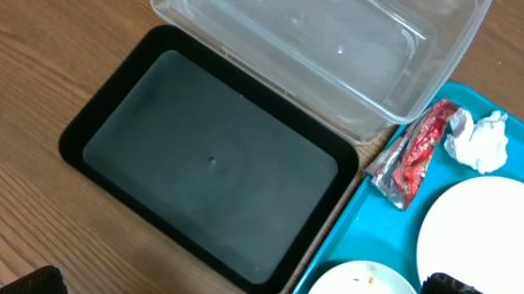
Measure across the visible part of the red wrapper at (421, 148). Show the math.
Actual span ≈ 12.4 cm
Edges: (383, 192), (458, 108)
Apparent span = √((458 − 383)² + (192 − 108)²) = 113 px
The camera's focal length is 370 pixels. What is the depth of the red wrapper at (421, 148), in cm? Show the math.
Depth = focal length × actual span / apparent span = 370 × 12.4 / 113 = 40.6 cm
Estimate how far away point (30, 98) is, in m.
0.417
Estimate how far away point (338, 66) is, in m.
0.448
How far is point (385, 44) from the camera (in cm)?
45.7
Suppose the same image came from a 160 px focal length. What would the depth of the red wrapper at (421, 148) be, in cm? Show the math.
Depth = focal length × actual span / apparent span = 160 × 12.4 / 113 = 17.6 cm
